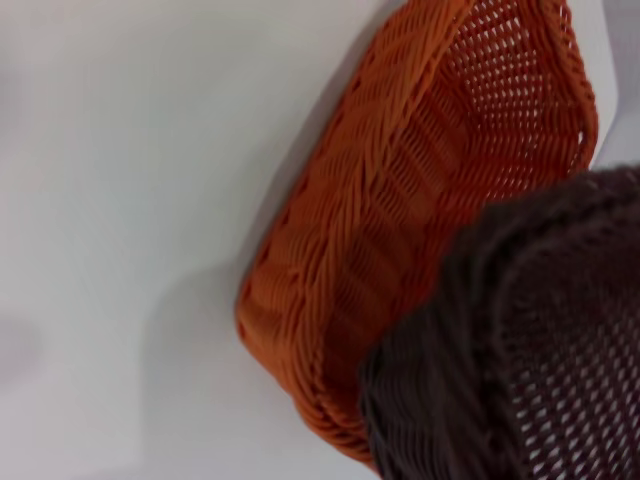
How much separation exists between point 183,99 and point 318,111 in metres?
0.09

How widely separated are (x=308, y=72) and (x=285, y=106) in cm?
2.7

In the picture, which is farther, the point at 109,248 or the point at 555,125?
the point at 555,125

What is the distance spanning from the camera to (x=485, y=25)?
410 mm

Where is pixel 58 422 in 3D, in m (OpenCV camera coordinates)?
(-0.131, 0.088, 0.298)

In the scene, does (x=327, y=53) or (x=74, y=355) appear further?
(x=327, y=53)

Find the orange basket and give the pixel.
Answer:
(400, 231)

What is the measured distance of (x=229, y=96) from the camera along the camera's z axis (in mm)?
326

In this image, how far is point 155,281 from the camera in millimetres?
323

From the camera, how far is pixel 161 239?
32.0 centimetres

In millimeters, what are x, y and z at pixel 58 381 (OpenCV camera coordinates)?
(-129, 68, 295)

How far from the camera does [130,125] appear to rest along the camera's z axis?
294mm

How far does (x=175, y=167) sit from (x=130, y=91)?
43 millimetres

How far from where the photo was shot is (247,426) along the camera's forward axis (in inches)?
15.46

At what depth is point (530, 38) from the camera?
40.6 centimetres

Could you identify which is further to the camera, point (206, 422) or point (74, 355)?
point (206, 422)

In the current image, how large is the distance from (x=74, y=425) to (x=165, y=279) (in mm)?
84

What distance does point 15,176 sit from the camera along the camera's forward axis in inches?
10.41
